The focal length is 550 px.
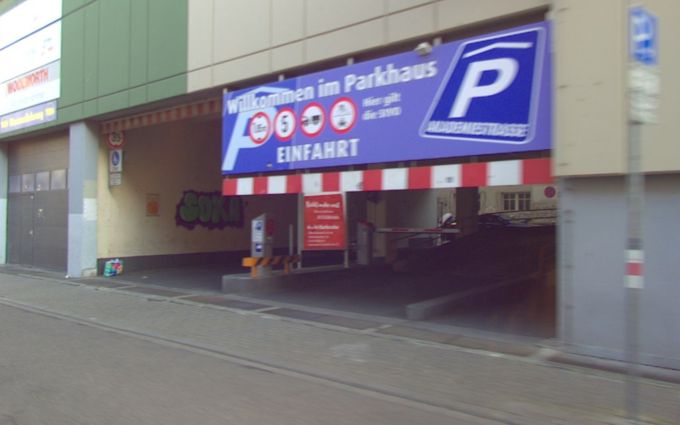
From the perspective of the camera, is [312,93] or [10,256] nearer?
[312,93]

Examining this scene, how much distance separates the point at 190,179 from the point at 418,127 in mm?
10586

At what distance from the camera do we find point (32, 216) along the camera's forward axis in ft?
53.9

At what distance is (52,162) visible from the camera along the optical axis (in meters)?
15.6

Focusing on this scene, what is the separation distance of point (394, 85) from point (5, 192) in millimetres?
15480

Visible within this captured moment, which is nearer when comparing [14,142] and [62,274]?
[62,274]

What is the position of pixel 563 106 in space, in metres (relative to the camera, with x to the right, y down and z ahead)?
(2.51, -1.16, 6.37)

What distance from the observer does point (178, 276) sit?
1429 centimetres

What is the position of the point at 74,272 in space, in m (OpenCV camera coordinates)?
(-6.81, 1.51, 13.80)

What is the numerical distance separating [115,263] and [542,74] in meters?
11.6

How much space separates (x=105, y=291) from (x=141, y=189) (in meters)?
4.52

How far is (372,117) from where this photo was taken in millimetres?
8142

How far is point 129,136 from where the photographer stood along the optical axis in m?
15.0

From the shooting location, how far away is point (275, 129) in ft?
30.9

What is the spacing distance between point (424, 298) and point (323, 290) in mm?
2159

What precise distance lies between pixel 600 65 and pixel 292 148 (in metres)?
4.74

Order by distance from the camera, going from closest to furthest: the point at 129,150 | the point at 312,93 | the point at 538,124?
the point at 538,124 → the point at 312,93 → the point at 129,150

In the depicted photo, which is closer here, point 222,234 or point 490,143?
point 490,143

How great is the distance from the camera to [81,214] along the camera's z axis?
1368cm

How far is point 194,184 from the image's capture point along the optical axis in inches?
659

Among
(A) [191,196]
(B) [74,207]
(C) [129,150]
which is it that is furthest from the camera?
(A) [191,196]

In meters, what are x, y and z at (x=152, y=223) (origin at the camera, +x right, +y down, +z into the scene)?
(-5.41, 0.29, 15.59)

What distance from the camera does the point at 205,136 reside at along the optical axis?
17078 mm
